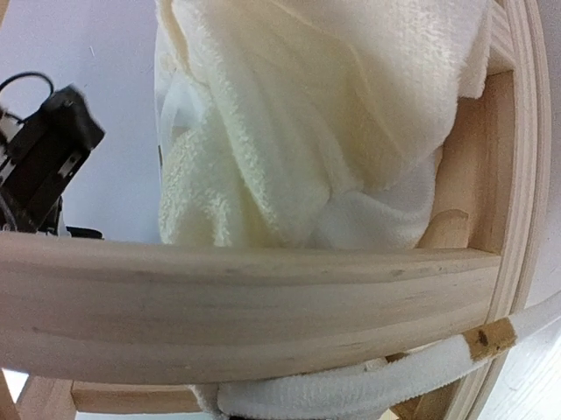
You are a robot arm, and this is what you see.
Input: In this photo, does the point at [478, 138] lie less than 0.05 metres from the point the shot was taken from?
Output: no
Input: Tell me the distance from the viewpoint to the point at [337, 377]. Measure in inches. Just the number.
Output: 2.3
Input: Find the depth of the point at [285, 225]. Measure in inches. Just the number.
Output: 2.6
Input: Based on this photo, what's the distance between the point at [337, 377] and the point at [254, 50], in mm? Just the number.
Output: 78
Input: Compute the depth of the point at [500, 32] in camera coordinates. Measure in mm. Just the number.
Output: 68
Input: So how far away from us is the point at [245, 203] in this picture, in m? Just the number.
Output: 0.067
